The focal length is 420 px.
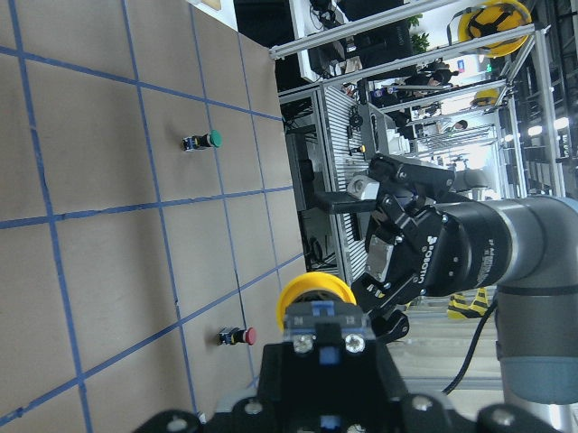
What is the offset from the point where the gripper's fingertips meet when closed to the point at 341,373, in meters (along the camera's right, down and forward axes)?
(0.003, -0.009, -0.029)

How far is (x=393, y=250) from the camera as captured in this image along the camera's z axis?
0.29 metres

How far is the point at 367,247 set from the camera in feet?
1.05

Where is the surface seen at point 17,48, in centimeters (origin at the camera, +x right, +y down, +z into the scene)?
(-39.0, -24.2, 59.3)

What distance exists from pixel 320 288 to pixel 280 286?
1115 mm

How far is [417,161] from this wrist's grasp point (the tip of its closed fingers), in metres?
0.18

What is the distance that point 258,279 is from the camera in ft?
3.84

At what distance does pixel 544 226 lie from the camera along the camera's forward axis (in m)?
0.36

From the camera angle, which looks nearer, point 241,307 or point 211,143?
point 211,143

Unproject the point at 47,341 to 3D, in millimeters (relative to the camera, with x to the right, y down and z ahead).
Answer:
(-339, 171, 579)

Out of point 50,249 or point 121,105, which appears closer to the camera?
point 50,249

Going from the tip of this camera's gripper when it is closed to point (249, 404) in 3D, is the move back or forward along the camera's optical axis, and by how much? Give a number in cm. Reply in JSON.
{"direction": "back", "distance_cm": 4.8}

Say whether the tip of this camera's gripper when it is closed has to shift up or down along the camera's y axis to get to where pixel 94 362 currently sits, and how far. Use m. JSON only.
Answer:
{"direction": "down", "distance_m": 0.165}

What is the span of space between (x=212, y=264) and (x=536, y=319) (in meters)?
0.72

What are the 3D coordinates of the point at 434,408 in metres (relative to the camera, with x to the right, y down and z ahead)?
(0.038, 0.050, 0.110)

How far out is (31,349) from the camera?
1.827 ft

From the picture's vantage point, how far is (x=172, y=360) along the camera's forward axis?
80.8 centimetres

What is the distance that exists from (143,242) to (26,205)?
0.739 ft

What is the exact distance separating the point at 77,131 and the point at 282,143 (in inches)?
33.35

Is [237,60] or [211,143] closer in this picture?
[211,143]

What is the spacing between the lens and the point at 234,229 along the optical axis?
1.08 meters

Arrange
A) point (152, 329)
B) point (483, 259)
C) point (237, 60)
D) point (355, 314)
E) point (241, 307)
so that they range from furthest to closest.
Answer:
point (237, 60), point (241, 307), point (152, 329), point (483, 259), point (355, 314)

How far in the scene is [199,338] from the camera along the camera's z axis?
89.1 centimetres

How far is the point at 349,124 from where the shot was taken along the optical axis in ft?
7.75

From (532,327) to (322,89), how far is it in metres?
1.74

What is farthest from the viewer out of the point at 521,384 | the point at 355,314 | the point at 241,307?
the point at 241,307

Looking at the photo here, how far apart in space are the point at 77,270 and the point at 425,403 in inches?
25.22
